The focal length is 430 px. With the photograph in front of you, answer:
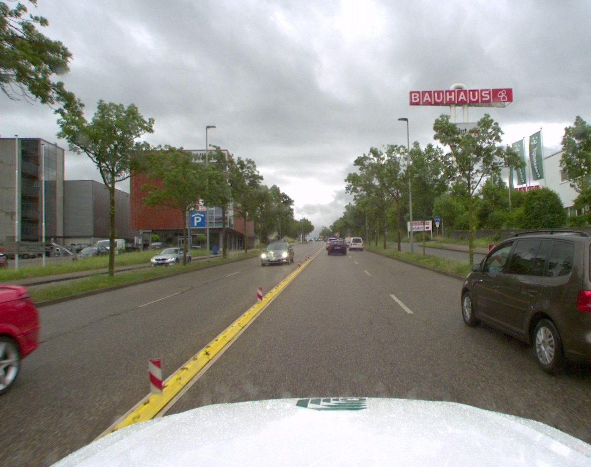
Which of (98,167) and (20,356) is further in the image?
(98,167)

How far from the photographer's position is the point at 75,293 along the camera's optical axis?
612 cm

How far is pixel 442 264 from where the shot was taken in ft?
66.7

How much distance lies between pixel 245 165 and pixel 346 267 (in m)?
17.2

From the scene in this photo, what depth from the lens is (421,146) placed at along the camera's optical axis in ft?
86.8

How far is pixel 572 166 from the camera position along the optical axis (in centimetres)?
2766

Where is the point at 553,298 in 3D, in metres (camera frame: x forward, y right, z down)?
(4.44, 2.82, 0.70)

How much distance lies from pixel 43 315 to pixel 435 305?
755 centimetres

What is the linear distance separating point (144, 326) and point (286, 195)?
5811 cm

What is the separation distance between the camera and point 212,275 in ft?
68.6

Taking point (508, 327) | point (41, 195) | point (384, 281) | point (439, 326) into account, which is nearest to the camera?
point (508, 327)

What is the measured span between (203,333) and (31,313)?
2661 mm

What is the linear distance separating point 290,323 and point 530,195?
30.1 m

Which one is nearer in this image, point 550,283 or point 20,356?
point 550,283

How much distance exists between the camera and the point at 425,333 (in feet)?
22.0

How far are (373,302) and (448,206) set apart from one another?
4862cm

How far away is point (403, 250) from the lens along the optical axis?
36.3 meters

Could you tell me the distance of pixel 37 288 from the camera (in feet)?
18.1

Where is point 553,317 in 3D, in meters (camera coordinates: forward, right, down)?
(4.46, 2.84, 0.90)

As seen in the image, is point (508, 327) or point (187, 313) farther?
point (187, 313)

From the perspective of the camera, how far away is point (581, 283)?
3994mm

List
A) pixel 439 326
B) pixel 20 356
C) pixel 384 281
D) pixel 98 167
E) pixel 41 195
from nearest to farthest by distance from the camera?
1. pixel 20 356
2. pixel 439 326
3. pixel 384 281
4. pixel 98 167
5. pixel 41 195

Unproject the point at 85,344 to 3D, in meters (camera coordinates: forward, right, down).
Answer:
(6.88, -3.23, 1.71)
